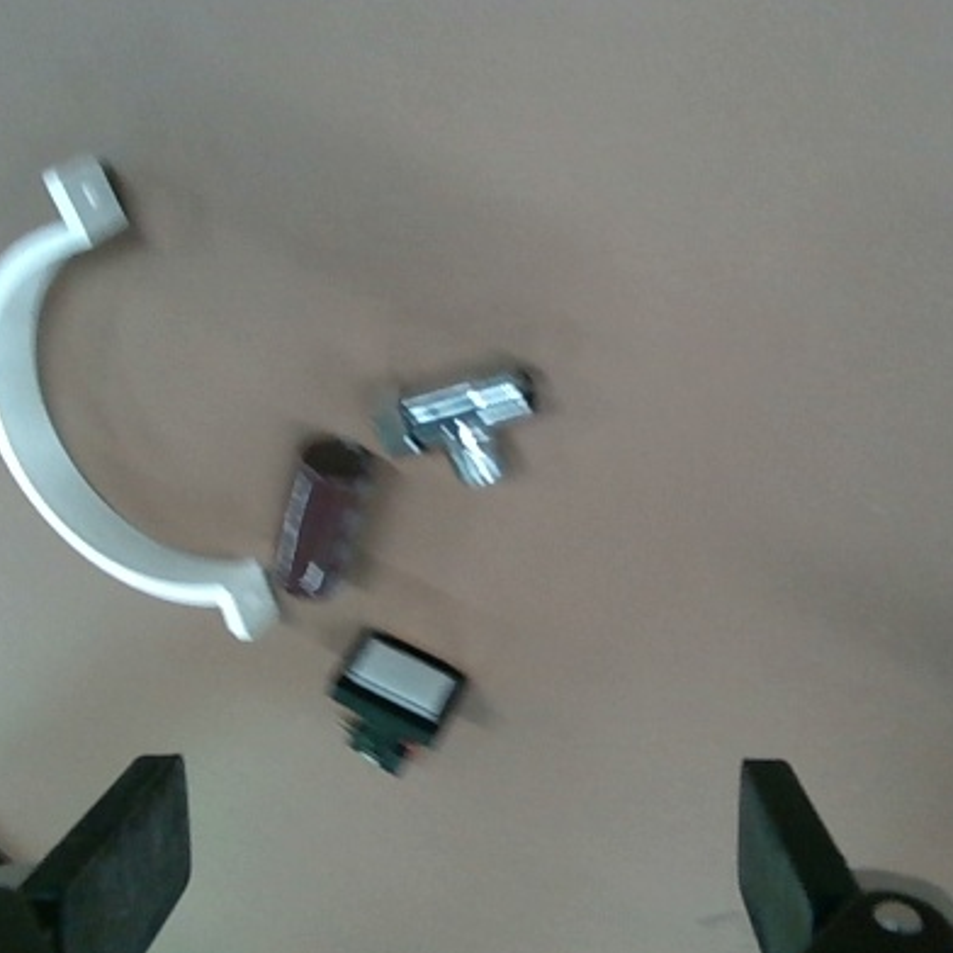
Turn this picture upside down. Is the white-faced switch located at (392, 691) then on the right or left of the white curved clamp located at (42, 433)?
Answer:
Left.
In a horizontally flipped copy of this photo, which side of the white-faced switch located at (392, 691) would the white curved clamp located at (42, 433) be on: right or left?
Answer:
Right.
